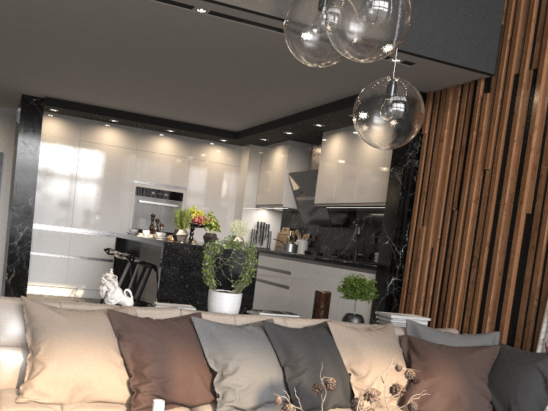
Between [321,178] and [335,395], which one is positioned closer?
[335,395]

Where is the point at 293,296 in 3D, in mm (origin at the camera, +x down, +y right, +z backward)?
(1013, 218, -7116)

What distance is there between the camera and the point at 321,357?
11.2 ft

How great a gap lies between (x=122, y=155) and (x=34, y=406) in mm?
6011

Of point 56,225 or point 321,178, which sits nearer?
point 321,178

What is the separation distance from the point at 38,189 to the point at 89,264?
3.76 feet

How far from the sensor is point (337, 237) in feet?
25.0

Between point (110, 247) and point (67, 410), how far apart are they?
574 centimetres

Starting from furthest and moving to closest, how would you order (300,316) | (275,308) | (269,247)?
(269,247)
(275,308)
(300,316)

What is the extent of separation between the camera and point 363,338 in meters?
3.66

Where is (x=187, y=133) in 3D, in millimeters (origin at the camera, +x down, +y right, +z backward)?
(-937, -1150, -8623)

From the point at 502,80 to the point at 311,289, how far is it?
2.88 meters

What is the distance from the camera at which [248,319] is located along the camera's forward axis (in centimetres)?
366

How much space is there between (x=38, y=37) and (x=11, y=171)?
4.17 meters

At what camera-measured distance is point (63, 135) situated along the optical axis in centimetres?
819

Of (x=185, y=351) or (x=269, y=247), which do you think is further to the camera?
(x=269, y=247)

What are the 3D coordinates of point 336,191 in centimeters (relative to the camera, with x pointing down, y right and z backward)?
(-14, 66, -694)

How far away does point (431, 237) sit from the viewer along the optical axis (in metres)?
5.26

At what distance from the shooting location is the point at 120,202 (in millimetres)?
8471

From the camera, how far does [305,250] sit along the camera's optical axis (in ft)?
26.8

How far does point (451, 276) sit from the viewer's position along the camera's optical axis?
16.2 ft

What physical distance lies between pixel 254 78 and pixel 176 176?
3295 millimetres

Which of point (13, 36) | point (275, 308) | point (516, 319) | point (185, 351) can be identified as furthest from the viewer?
point (275, 308)
